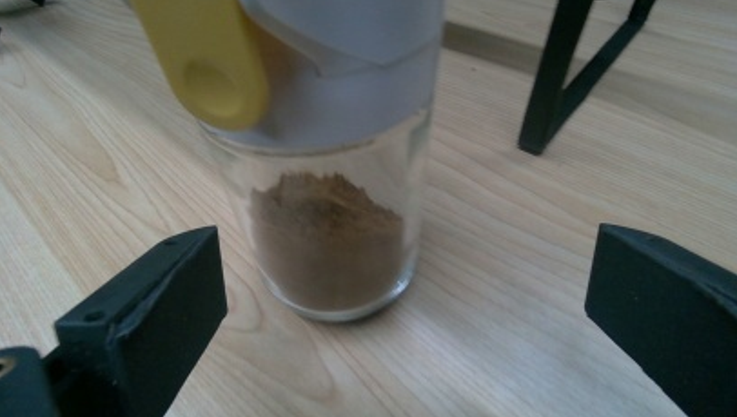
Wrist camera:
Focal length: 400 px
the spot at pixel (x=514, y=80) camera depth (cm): 25.9
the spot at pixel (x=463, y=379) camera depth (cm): 12.5
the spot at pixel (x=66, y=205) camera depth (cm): 18.4
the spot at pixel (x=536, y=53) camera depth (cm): 28.6
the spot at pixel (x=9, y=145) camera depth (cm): 22.0
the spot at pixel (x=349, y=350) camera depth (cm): 13.3
